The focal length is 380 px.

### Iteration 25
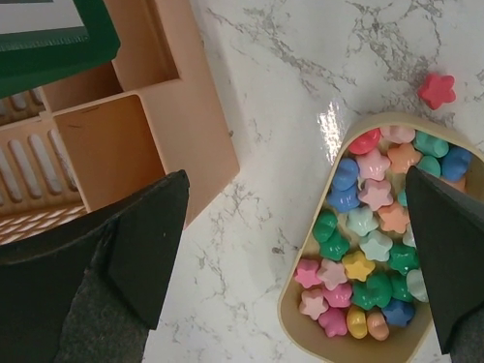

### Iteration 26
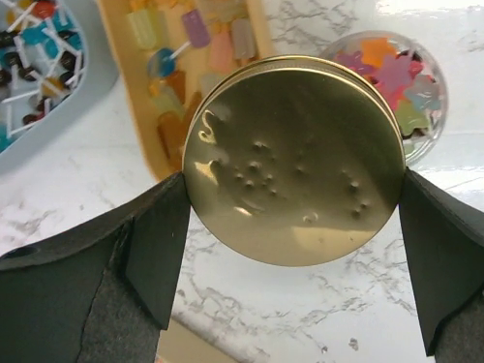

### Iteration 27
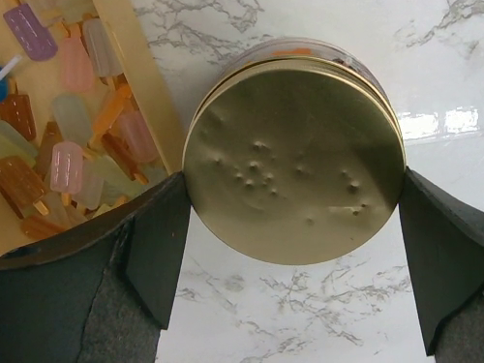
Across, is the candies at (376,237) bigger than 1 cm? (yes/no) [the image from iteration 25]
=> yes
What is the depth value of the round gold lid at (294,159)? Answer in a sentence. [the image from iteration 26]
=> The distance between the lens and the round gold lid at (294,159) is 13.3 cm.
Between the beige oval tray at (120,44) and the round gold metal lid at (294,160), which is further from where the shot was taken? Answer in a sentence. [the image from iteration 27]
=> Between the round gold metal lid at (294,160) and the beige oval tray at (120,44), the greater distance from the camera belongs to the beige oval tray.
